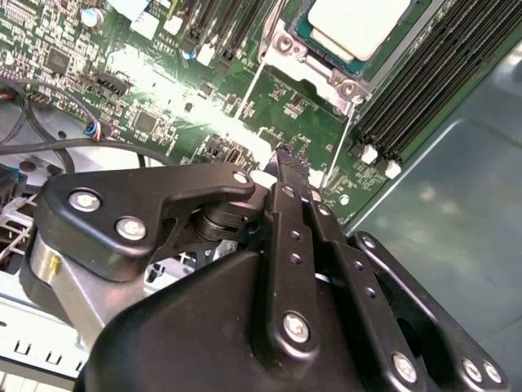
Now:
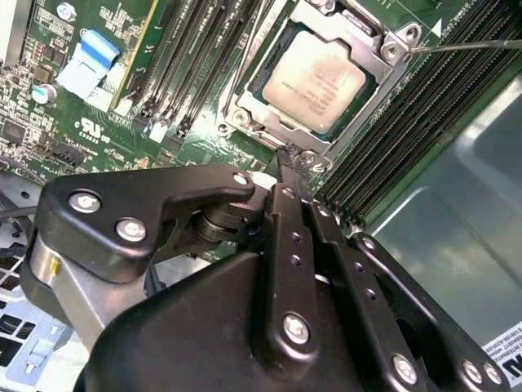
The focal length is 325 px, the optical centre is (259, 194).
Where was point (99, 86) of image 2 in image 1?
[146, 10]
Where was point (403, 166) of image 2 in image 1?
[440, 98]
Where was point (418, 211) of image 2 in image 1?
[455, 142]
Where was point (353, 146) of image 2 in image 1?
[392, 78]
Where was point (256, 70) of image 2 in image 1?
out of view
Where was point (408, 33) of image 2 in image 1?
out of view
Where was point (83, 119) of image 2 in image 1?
[128, 47]
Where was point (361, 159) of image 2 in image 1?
[399, 91]
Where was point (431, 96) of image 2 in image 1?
[473, 22]
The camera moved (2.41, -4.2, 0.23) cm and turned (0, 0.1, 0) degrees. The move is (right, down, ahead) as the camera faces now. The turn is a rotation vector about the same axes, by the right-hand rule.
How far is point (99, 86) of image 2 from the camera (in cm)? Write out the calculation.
In image 1: (146, 10)
Lens distortion: small
With the camera's turn undone = (146, 10) rotated by (0, -0.1, 0) degrees = (145, 10)
Parallax in y = 10 - 86 = -76 px
Pixels from centre = 10 - 194 = -184 px
Depth = (focal length · move down - pixels from centre · move ahead) / parallax = (325 · (-4.2) - (-184) · 0.23) / (-76) = (-1365 - (-42.32)) / (-76) = -1322.68 / (-76) = 17.4 cm
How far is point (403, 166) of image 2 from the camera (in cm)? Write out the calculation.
In image 1: (440, 98)
Lens distortion: small
With the camera's turn undone = (440, 98) rotated by (0, -0.1, 0) degrees = (439, 98)
Parallax in y = 98 - 166 = -68 px
Pixels from centre = 98 - 194 = -96 px
Depth = (focal length · move down - pixels from centre · move ahead) / parallax = (325 · (-4.2) - (-96) · 0.23) / (-68) = (-1365 - (-22.08)) / (-68) = -1342.92 / (-68) = 19.7 cm
